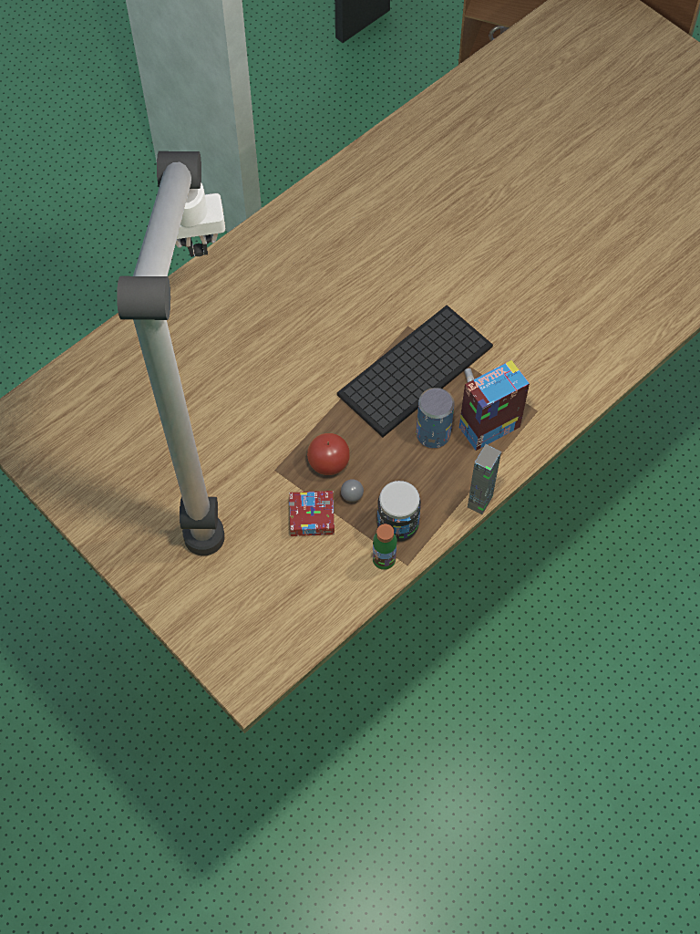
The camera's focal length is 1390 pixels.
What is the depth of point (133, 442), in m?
2.67
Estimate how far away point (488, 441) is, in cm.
264.9
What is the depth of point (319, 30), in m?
4.29
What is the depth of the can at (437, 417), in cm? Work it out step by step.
Actual span ~ 6.4 cm
Edge pixels: (418, 416), (452, 419)
Span in the image = sqrt((452 - 418)**2 + (419 - 416)**2) = 34 px
Distance = focal length * actual span / span in the image = 1390 * 6.4 / 34 = 261.6 cm
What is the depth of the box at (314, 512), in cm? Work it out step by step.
Actual span ~ 7.9 cm
Edge pixels: (290, 514), (333, 512)
Span in the image = sqrt((333 - 290)**2 + (514 - 512)**2) = 43 px
Distance = focal length * actual span / span in the image = 1390 * 7.9 / 43 = 255.4 cm
